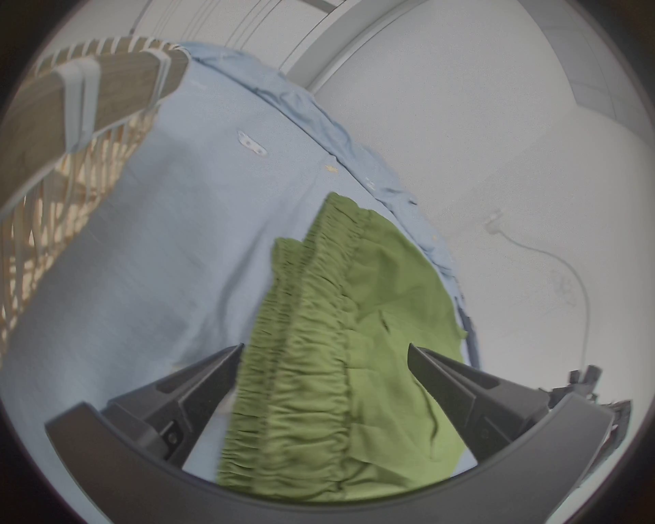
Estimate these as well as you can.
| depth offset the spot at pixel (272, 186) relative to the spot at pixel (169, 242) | 9.3 cm |
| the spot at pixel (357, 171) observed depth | 45.7 cm |
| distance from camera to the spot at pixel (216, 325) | 7.3 cm |
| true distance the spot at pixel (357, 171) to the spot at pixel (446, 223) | 128.5 cm |
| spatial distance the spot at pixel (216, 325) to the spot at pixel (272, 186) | 14.2 cm |
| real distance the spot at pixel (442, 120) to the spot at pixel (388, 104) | 45.2 cm |
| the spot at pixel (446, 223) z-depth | 133.0 cm |
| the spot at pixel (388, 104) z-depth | 101.1 cm |
